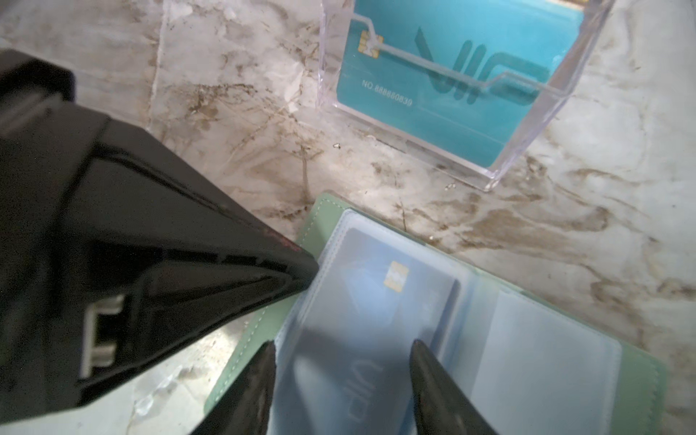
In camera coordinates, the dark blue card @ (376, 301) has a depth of 10.4 centimeters.
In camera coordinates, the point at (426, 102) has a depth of 11.5 centimeters.
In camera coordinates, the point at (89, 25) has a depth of 17.4 centimeters.
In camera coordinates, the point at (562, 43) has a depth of 8.9 centimeters.
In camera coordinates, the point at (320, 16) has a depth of 16.1 centimeters.
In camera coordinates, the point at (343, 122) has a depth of 13.9 centimeters.
